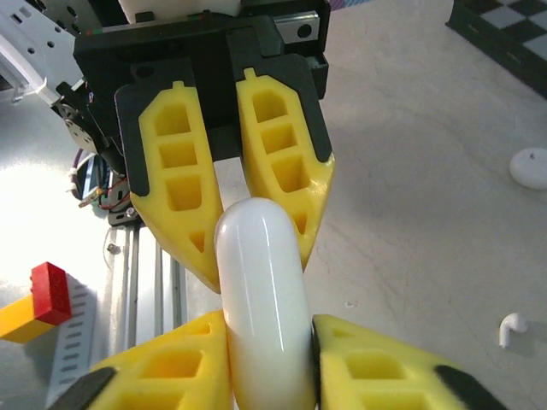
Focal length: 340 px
Input: From the camera's point of view, which is nearer: the spot at pixel column 384, row 88 or the spot at pixel column 90, row 301? Format: JSON
Output: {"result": "spot at pixel column 90, row 301"}
Input: Estimate the real-world distance between the spot at pixel column 384, row 88 and the spot at pixel column 341, row 311. (Unit: inches) Format: JSON
Output: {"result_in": 12.7}
Input: From where this photo was taken, how far away is the spot at pixel column 460, row 49? (Unit: inches) Format: JSON
Output: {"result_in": 19.3}
Input: Work out how far the spot at pixel column 530, row 29 is from the camera's viewpoint. (Unit: inches) Format: JSON
Output: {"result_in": 16.9}
